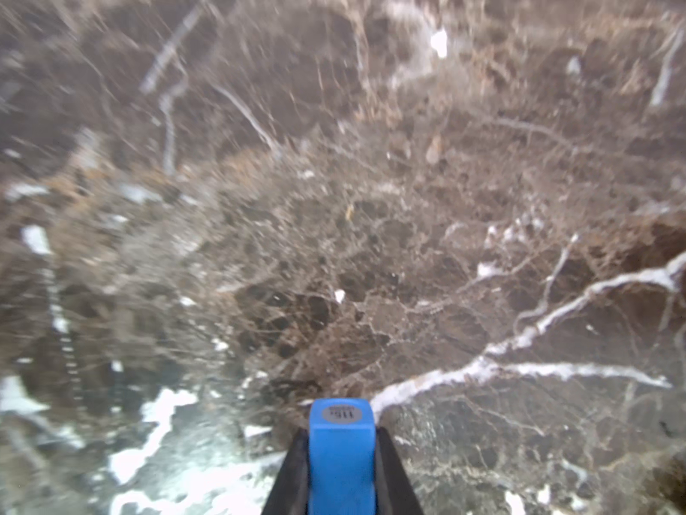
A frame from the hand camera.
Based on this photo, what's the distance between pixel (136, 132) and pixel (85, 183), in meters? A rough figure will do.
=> Approximately 0.03 m.
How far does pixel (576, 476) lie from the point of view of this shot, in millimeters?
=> 130 mm, roughly.
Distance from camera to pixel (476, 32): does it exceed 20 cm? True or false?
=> false
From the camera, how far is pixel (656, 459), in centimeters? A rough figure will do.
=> It's roughly 13 cm from the lens.
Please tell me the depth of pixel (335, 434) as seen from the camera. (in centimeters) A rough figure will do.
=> Pixel (335, 434) sits about 8 cm away.
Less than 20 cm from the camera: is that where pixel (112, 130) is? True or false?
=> true
